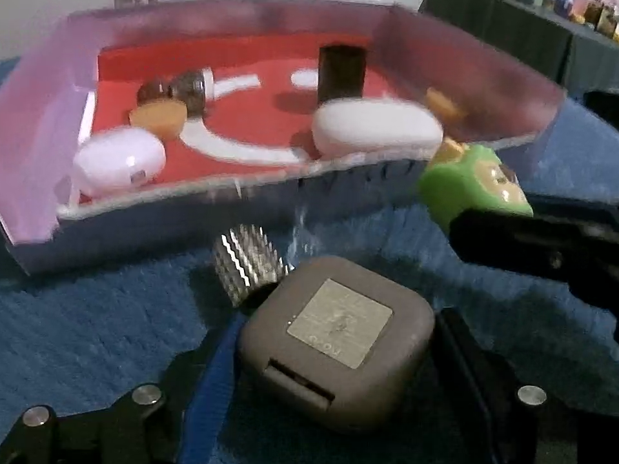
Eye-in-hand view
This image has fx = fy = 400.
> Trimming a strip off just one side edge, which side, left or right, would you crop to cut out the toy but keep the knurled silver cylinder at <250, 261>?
right
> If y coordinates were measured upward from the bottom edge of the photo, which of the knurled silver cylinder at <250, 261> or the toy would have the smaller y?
the knurled silver cylinder
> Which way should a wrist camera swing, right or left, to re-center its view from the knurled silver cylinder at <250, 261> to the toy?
right
